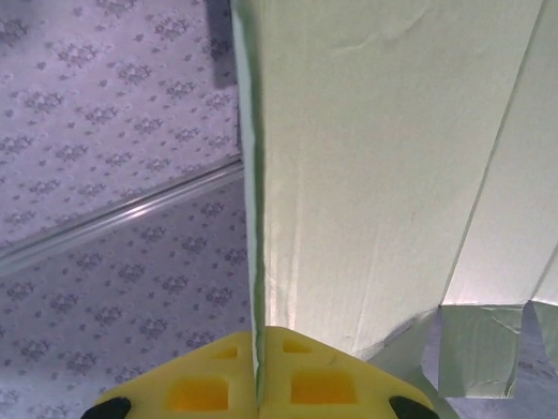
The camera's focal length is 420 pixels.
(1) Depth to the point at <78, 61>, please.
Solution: The point at <78, 61> sits about 527 mm away.
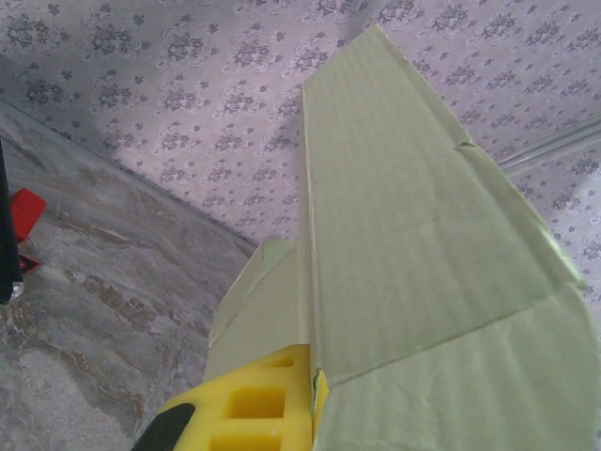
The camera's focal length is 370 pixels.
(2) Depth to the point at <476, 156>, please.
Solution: The point at <476, 156> sits about 84 mm away.
